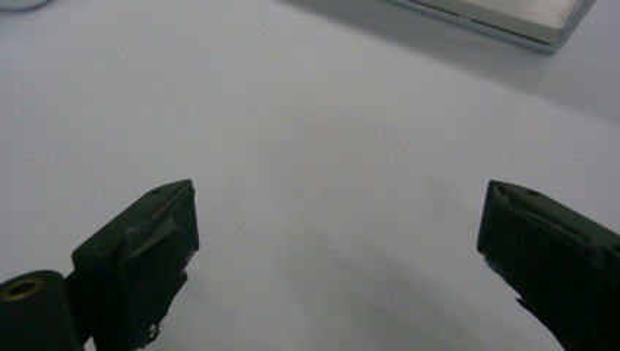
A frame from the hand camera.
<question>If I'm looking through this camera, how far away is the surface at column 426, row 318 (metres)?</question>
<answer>0.120</answer>
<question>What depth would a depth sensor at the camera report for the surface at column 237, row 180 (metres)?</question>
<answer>0.158</answer>
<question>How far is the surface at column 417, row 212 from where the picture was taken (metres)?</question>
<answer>0.143</answer>
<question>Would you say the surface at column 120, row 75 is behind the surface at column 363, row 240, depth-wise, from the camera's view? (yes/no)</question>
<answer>yes</answer>
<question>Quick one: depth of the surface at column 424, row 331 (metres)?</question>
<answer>0.118</answer>
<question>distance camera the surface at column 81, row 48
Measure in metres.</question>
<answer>0.221</answer>
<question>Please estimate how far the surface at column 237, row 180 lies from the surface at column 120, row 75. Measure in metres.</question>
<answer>0.119</answer>
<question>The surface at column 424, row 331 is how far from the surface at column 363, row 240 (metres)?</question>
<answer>0.041</answer>
